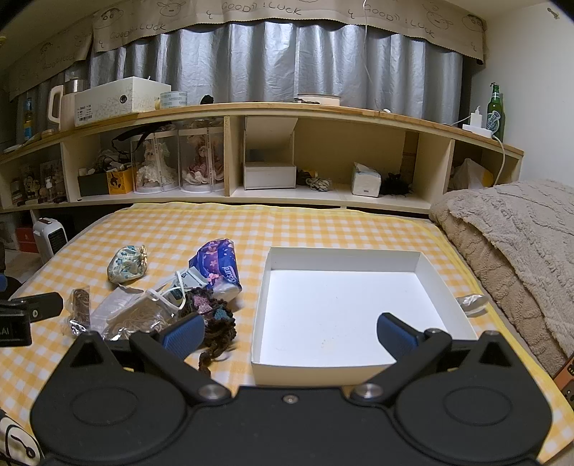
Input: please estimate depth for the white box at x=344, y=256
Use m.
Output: Approx. 0.525 m
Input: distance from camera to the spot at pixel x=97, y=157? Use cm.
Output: Approx. 90.0 cm
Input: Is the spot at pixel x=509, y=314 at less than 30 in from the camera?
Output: Yes
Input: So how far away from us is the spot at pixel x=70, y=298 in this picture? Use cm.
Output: Approx. 37.7 cm
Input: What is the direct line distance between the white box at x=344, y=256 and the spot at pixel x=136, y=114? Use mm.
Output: Approx. 744 mm
